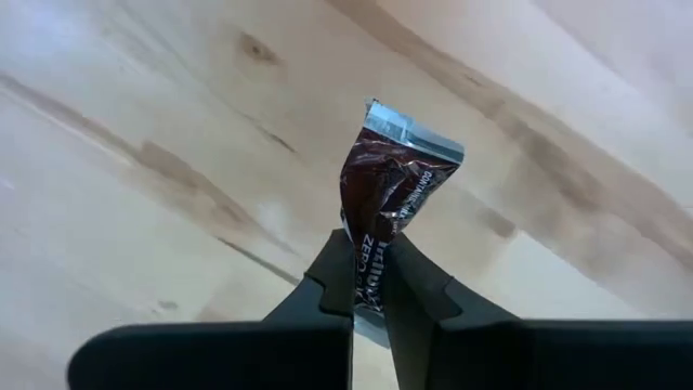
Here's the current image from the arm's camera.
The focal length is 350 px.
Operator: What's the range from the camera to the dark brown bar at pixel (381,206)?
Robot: 92 millimeters
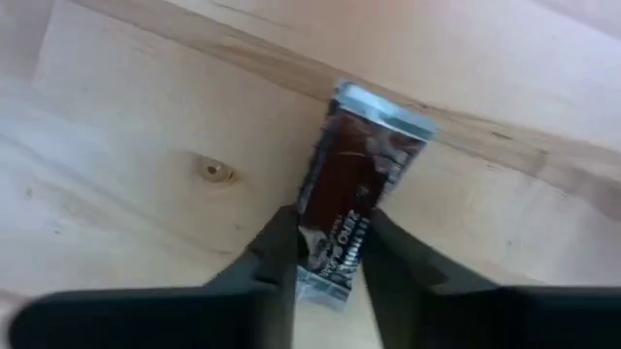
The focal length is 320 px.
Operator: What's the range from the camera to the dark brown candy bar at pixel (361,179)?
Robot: 89 millimeters
